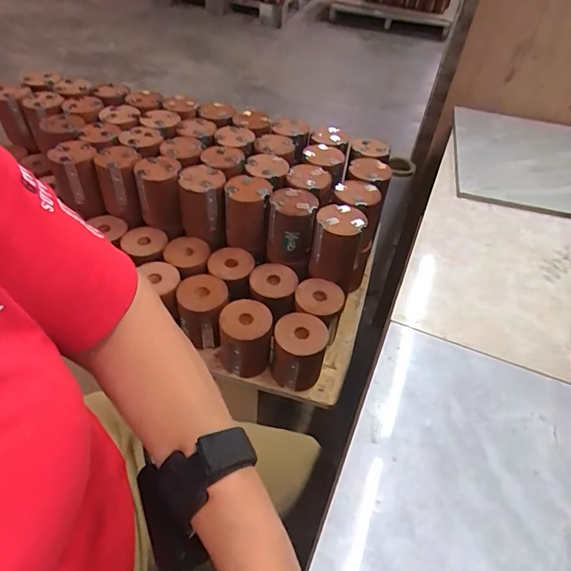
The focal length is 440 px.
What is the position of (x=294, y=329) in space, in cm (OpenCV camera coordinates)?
(1.3, 6.5, 65.9)

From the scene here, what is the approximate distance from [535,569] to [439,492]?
7.7 cm

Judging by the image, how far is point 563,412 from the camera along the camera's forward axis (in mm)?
408

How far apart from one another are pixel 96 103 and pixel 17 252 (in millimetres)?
802

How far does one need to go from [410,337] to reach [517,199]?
0.33m

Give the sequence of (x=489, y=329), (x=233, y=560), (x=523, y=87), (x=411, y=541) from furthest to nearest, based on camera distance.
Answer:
(x=523, y=87)
(x=489, y=329)
(x=411, y=541)
(x=233, y=560)

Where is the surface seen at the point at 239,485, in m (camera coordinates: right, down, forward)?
(-0.027, 0.118, 0.261)

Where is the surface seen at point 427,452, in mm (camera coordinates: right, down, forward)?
(119, 140, 371)

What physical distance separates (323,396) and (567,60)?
691 mm

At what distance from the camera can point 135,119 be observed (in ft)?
2.90

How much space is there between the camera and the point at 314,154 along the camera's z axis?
813mm

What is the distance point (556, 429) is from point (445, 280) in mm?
192

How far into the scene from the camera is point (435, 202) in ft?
2.08

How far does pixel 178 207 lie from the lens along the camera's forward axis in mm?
771

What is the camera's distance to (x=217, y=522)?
249 millimetres

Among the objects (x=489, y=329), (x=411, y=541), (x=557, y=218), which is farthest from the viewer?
(x=557, y=218)

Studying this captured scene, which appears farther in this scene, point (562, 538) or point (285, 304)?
point (285, 304)

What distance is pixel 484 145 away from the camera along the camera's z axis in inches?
29.48

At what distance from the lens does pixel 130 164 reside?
0.76m

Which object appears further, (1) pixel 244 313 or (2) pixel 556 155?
(2) pixel 556 155

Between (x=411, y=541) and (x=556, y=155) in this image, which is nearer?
(x=411, y=541)

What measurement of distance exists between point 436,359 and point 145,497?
0.954 feet

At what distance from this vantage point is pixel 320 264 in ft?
2.38
